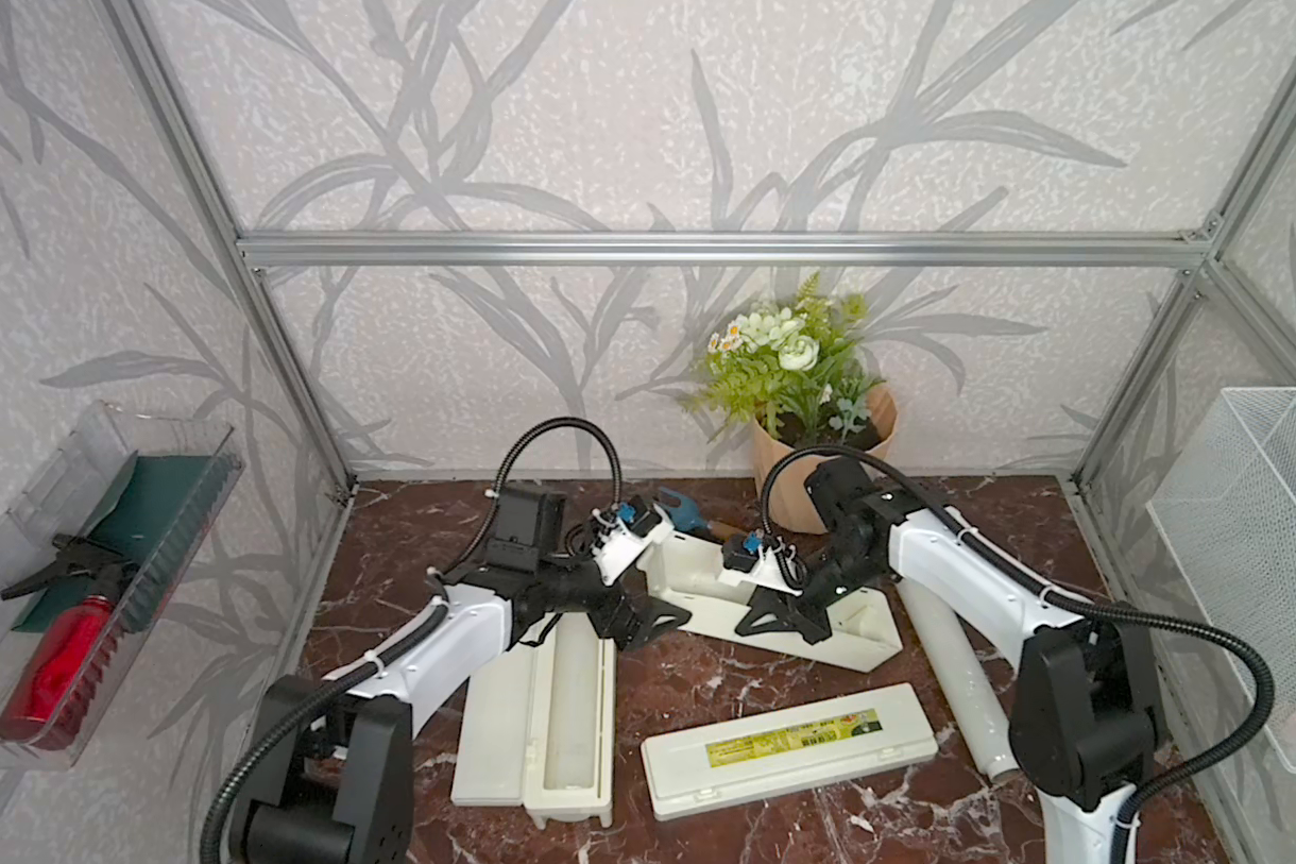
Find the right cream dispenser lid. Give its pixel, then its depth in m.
(822, 742), 0.914 m
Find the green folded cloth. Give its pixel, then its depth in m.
(187, 489), 0.714 m
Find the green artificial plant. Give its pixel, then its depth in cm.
(804, 365), 93.8 cm
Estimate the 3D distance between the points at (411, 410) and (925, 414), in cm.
77.9
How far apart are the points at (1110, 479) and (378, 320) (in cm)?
111.1
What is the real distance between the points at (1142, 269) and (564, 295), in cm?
74.9
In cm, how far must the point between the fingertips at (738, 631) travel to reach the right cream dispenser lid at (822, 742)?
16.5
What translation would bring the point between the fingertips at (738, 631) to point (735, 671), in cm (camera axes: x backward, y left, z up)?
-11.4, -0.4, -6.4
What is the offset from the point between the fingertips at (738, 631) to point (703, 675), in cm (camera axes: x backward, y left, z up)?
-11.1, 3.7, -6.9
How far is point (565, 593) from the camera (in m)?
0.78
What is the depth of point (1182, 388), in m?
1.06
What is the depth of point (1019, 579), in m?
0.61
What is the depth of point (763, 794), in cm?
90.2
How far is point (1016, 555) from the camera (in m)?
1.14
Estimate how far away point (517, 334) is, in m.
1.08
